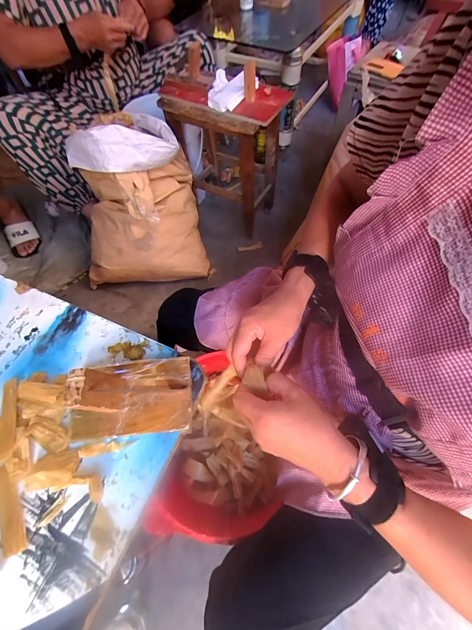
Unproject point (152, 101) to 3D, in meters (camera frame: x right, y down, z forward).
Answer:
(-0.312, -0.798, 0.971)

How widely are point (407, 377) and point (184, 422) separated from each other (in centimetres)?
23.6

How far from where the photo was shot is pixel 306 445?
23.6cm

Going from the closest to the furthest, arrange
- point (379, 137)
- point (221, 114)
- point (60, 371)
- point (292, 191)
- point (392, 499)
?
1. point (392, 499)
2. point (379, 137)
3. point (60, 371)
4. point (221, 114)
5. point (292, 191)

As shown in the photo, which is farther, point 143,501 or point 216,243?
point 216,243

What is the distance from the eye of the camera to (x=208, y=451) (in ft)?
1.728

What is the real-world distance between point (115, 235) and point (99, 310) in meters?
0.292

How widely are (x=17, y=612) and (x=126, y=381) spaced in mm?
234

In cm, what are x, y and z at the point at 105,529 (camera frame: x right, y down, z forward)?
(-14.2, 23.4, 27.3)

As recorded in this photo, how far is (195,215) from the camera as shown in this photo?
1.002 m

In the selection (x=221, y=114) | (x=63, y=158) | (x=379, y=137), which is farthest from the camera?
(x=63, y=158)

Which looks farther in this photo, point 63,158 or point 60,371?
point 63,158

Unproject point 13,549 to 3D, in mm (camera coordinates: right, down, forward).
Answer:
(-235, 248, 267)

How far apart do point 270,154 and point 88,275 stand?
2.733 ft

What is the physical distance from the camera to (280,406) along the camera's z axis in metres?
0.251

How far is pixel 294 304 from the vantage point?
0.304 metres

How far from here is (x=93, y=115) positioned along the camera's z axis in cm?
94.3

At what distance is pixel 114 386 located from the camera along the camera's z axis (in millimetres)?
299

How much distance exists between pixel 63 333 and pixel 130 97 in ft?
3.368

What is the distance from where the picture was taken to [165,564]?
658 millimetres

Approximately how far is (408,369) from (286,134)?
1.357m

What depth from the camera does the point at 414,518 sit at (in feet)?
0.680

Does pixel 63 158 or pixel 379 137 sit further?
pixel 63 158
